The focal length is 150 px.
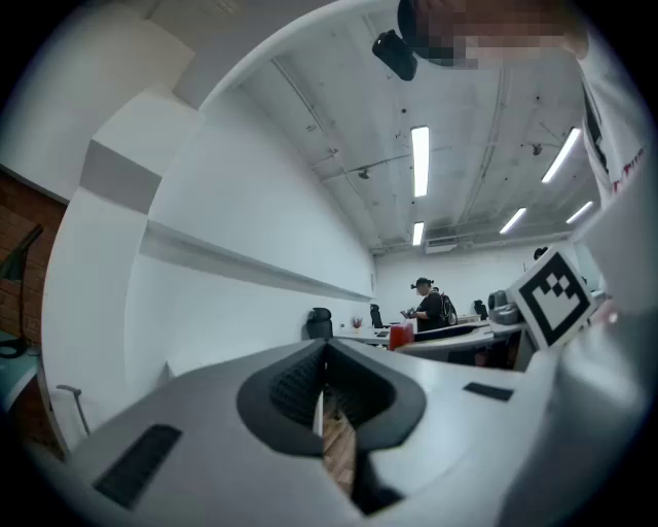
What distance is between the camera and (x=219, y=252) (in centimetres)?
93.8

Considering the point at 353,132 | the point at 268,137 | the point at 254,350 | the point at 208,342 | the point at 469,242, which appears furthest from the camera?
the point at 469,242

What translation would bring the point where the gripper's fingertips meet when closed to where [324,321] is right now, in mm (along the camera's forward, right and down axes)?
(1706, -65, 655)

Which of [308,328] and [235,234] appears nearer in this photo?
[235,234]

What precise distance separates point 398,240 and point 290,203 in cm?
367.2

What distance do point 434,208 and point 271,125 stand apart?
135.67 inches

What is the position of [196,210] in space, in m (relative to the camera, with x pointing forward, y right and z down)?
(0.706, -0.758, -0.304)

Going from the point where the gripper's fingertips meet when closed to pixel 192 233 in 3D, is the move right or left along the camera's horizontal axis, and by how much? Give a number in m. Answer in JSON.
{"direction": "left", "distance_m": 0.756}

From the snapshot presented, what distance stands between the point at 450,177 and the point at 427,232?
74.48 inches

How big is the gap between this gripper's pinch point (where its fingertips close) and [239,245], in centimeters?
105.6

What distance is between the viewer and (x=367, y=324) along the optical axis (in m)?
3.624

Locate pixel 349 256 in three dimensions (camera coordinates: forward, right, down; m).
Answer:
(2.796, 0.363, -0.121)

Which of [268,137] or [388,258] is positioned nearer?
[268,137]

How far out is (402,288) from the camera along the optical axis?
14.382 feet

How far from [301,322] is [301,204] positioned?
1.324 metres

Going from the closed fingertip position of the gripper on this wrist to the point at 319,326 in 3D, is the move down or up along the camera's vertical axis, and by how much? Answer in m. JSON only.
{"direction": "down", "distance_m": 0.676}

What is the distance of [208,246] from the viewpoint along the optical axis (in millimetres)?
824

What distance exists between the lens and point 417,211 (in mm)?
3125

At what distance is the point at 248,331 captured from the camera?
3.463ft

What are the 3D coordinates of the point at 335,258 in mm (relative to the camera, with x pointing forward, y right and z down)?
(2284, 98, -68)

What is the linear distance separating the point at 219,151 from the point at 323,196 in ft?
5.174

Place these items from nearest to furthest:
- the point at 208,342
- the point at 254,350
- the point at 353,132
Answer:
1. the point at 208,342
2. the point at 254,350
3. the point at 353,132

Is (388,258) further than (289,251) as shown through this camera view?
Yes

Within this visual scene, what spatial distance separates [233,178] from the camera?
3.086ft

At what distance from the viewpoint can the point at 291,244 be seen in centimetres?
144.1

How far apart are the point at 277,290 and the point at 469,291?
515.0 cm

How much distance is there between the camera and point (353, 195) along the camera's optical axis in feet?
8.414
